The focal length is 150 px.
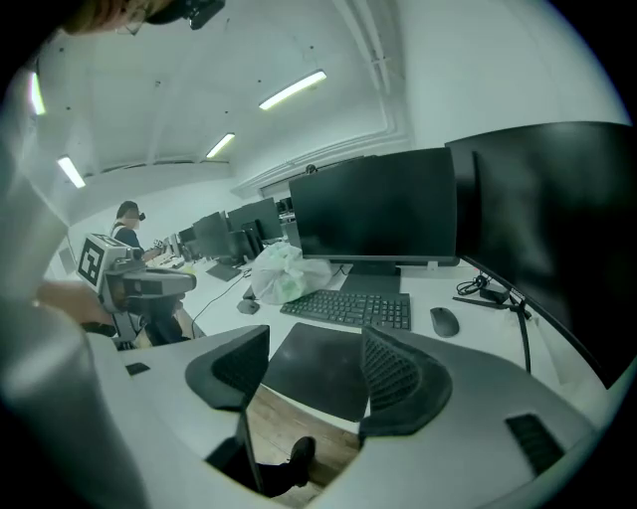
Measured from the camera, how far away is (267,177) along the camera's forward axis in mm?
3889

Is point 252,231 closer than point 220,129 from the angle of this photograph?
Yes

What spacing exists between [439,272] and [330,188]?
0.53 meters

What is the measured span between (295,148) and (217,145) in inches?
69.42

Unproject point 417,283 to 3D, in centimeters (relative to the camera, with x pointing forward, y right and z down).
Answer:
(48.2, 36.2, 11.7)

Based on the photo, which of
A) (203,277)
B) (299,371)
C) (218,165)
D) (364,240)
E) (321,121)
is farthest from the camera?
(218,165)

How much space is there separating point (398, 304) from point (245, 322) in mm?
529

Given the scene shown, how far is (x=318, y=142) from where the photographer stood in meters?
2.80

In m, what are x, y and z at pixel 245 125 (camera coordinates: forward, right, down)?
(2.786, -1.749, -3.044)

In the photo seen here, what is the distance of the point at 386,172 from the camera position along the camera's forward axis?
1.237ft

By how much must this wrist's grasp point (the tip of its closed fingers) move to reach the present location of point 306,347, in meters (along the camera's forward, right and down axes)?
(0.257, -0.025, 0.205)

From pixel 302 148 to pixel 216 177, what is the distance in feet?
9.91

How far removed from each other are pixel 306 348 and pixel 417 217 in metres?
0.48

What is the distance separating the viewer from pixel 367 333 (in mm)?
85

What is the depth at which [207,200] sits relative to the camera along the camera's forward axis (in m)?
3.78

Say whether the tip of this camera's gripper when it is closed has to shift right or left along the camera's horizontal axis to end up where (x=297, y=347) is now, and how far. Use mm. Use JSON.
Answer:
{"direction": "left", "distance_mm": 50}

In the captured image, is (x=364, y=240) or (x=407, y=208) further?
(x=364, y=240)

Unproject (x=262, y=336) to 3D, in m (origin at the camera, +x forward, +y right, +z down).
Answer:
(0.078, -0.033, 0.050)

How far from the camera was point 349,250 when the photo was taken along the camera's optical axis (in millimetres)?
520

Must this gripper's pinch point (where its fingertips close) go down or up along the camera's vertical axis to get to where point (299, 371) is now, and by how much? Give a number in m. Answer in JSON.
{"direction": "down", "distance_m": 0.234}

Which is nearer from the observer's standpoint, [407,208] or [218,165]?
[407,208]

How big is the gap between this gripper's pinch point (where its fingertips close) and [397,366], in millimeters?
67

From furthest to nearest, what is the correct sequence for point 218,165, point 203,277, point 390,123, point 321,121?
point 218,165 > point 321,121 > point 390,123 > point 203,277

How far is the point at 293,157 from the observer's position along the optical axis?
3072 mm

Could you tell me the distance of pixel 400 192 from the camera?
0.38 metres

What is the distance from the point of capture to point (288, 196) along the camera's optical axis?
4.26 meters

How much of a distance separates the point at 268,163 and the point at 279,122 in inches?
42.44
